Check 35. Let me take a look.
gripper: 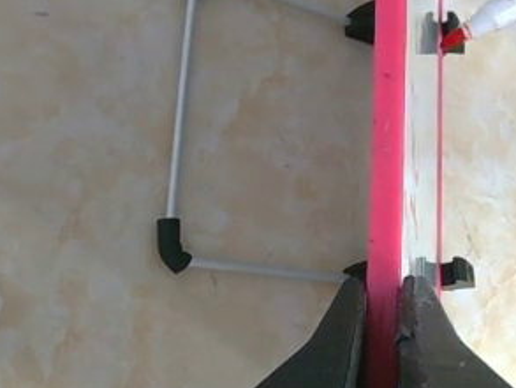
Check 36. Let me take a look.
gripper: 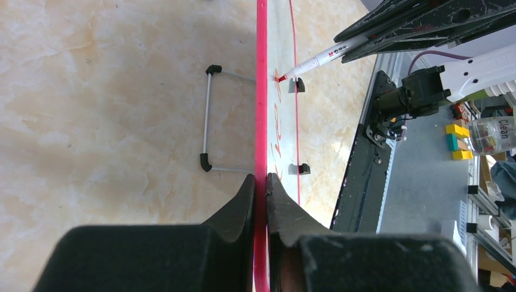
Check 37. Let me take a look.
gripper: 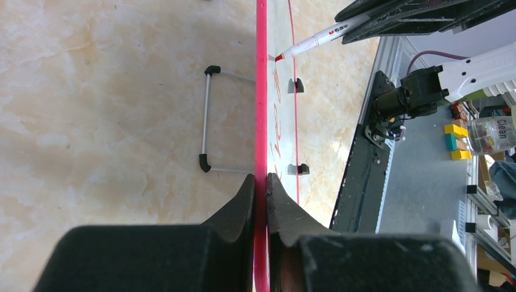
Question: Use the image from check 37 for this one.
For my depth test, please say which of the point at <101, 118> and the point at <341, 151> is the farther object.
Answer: The point at <341, 151>

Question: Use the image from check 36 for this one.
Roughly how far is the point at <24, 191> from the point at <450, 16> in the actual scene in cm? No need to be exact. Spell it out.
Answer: Thirty-nine centimetres

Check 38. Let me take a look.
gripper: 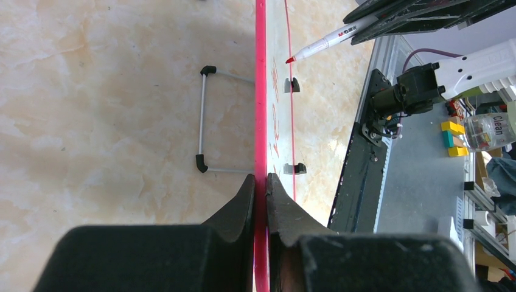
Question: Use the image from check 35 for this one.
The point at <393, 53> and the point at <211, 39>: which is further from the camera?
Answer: The point at <211, 39>

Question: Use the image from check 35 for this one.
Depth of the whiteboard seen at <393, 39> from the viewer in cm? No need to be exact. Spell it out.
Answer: Fourteen centimetres

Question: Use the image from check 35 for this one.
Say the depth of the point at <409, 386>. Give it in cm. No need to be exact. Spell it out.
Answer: Nine centimetres

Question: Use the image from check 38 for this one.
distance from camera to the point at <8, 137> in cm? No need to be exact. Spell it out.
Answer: Twenty-six centimetres

